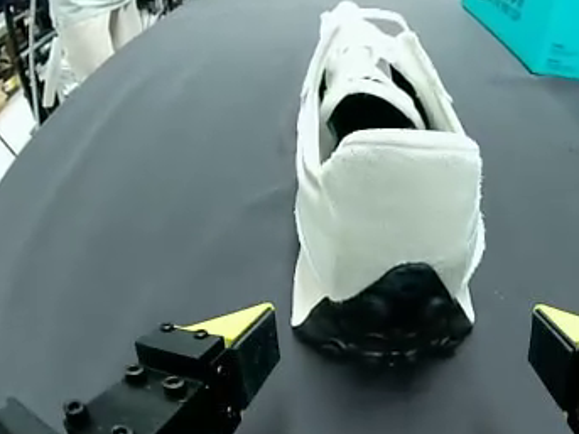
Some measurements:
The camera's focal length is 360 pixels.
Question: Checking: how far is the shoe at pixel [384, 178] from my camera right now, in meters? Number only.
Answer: 0.094

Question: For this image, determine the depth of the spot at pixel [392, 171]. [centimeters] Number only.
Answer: 9.2

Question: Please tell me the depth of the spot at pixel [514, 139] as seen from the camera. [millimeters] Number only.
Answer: 260

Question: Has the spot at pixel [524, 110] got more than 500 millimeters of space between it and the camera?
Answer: no

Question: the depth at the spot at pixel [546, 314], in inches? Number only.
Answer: 3.0

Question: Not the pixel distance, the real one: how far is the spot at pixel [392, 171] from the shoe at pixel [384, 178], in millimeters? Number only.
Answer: 3

